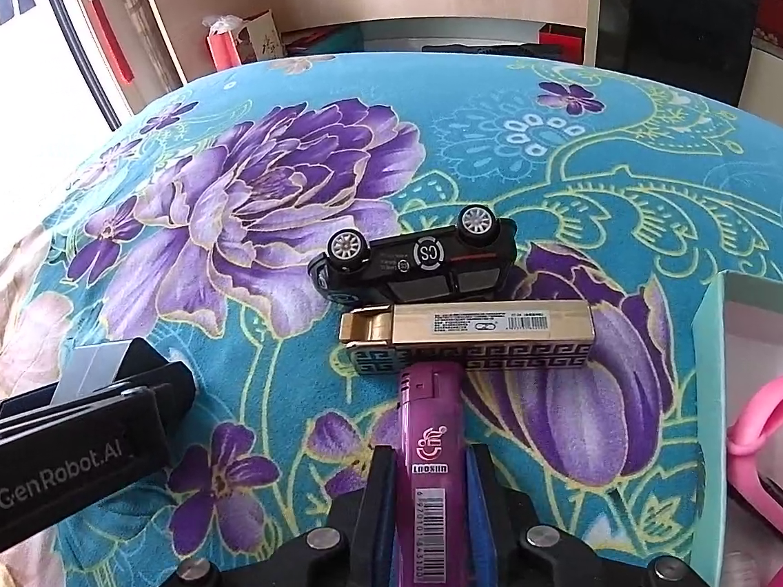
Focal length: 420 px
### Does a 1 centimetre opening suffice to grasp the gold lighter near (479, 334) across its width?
no

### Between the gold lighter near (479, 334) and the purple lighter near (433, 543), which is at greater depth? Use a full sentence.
Of the gold lighter near (479, 334) and the purple lighter near (433, 543), the more distant from the viewpoint is the gold lighter.

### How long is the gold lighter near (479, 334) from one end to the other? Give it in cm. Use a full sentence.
At its longest, the gold lighter near (479, 334) measures roughly 8.0 centimetres.

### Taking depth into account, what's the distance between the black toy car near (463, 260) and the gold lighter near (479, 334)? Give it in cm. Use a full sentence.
The distance from the black toy car near (463, 260) to the gold lighter near (479, 334) is 2.6 centimetres.

